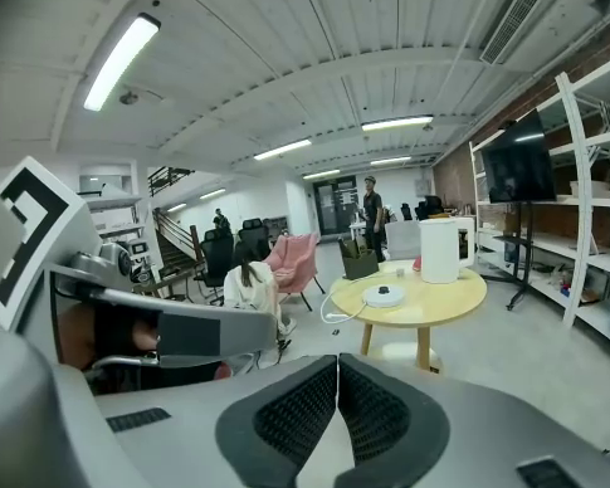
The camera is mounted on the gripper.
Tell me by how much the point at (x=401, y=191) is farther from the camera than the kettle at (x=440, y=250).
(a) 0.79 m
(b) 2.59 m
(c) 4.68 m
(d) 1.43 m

(c) 4.68 m

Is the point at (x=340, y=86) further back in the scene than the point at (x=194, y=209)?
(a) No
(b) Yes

(a) No

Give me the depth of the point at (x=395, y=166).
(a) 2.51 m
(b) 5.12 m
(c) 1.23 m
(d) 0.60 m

(b) 5.12 m

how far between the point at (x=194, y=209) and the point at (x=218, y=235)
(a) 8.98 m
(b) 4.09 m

(b) 4.09 m

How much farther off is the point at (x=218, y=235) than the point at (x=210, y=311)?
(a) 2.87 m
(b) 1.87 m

(a) 2.87 m

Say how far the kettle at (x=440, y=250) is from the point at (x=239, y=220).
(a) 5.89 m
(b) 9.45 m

(a) 5.89 m

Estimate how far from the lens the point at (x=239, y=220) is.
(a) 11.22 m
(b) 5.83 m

(b) 5.83 m

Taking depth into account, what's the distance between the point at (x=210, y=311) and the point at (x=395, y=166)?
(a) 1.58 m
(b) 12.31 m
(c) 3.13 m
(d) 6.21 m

(d) 6.21 m

